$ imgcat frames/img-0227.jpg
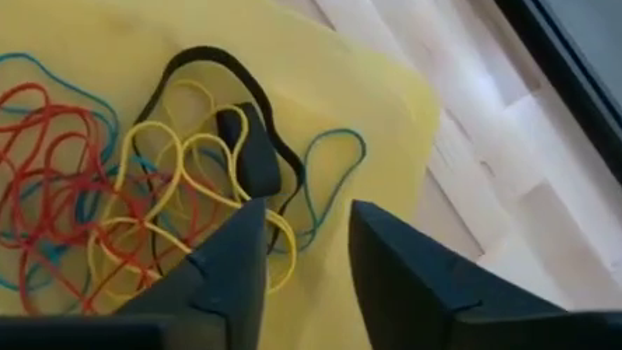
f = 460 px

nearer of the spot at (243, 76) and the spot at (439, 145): spot at (243, 76)
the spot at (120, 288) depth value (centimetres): 21.3
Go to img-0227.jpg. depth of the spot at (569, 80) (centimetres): 34.0
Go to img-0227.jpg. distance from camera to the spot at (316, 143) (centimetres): 27.3
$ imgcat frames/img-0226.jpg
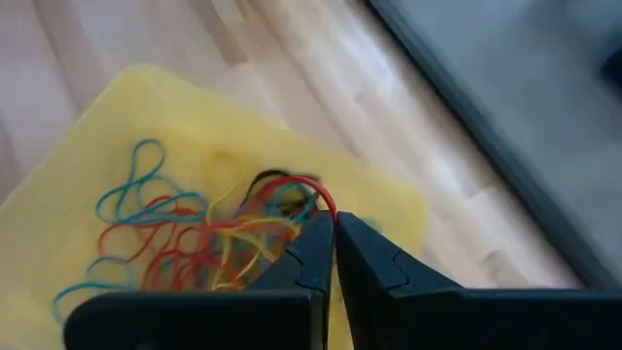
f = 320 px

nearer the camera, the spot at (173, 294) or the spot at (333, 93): spot at (173, 294)
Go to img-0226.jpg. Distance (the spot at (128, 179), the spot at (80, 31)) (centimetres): 17.1
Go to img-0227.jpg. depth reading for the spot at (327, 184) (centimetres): 27.0
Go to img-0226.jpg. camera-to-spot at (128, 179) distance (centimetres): 26.3
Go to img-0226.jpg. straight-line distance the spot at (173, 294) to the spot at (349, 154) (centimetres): 30.1
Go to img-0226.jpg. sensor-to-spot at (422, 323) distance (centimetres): 4.7
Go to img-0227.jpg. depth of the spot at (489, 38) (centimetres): 34.0
